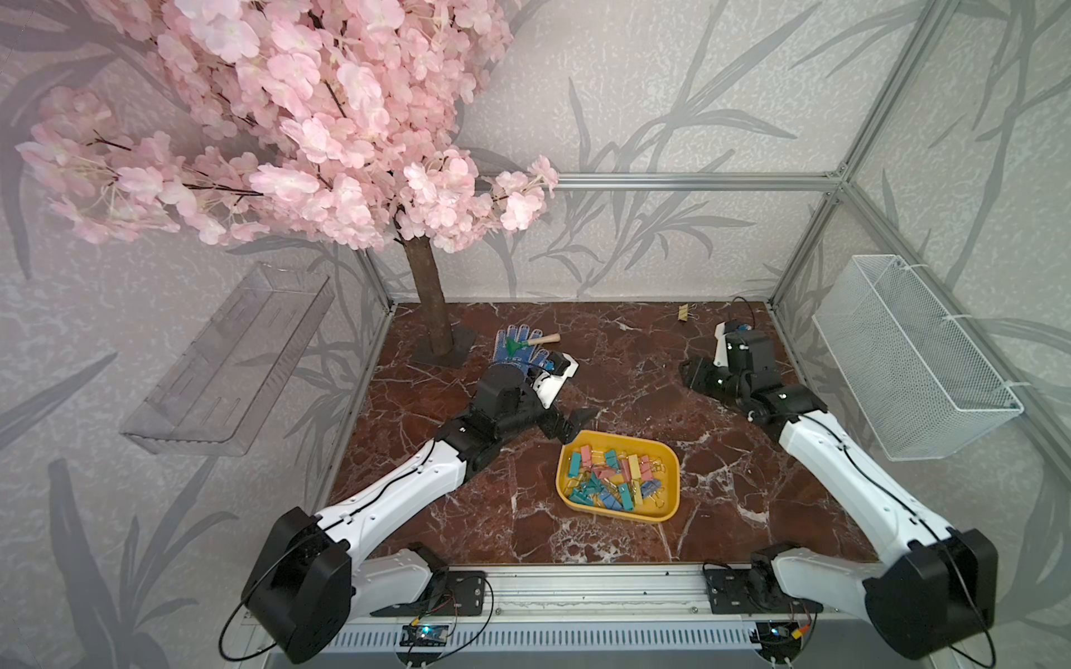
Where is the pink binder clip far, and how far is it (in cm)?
(646, 460), 88.4 cm
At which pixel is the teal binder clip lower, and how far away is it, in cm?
(575, 463), 88.9 cm
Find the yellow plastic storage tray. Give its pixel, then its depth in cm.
(629, 475), 87.3 cm
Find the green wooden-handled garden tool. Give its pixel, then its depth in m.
(513, 345), 1.120 m
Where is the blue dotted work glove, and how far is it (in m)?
(531, 352), 1.111 m
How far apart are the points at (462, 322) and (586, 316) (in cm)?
36.1
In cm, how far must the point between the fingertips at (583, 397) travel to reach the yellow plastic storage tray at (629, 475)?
23.1
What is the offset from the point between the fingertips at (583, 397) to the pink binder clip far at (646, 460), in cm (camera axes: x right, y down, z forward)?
14.0, 15.4, 11.2
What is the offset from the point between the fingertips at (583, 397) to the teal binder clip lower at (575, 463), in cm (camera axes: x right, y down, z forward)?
-1.2, 16.1, 11.7
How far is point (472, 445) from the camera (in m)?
0.585
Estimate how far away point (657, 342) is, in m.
1.136
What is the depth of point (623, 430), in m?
0.967
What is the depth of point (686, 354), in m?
1.111
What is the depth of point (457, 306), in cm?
123.0
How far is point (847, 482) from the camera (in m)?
0.470
